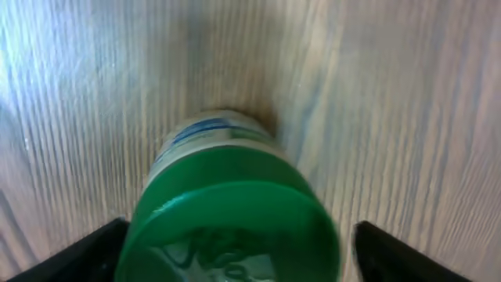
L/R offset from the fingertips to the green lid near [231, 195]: 4 millimetres left
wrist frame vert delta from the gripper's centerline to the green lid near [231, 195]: 30 millimetres up
